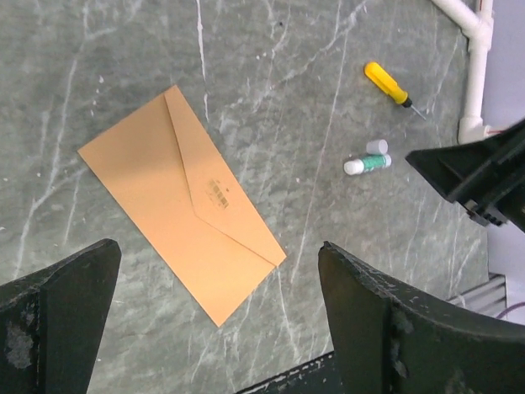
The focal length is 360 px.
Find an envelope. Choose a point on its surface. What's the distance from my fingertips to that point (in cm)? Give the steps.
Where the fingertips would meet: pixel (217, 247), depth: about 14.9 cm
Envelope: pixel (155, 160), depth: about 33.5 cm
Ahead = object depth - fingertip depth = 33.5 - 14.9 = 18.6 cm
Right of the fingertips: about -6.5 cm
Down from the fingertips: about -5.8 cm
Total distance = sqrt(ahead^2 + right^2 + down^2) = sqrt(18.6^2 + (-6.5)^2 + (-5.8)^2) = 20.5 cm
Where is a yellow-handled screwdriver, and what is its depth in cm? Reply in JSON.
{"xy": [380, 77], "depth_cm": 49.1}
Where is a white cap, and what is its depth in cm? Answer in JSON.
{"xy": [378, 147], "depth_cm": 48.1}
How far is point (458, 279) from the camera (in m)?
0.64
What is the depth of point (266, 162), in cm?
40.7
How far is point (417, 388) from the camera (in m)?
0.07
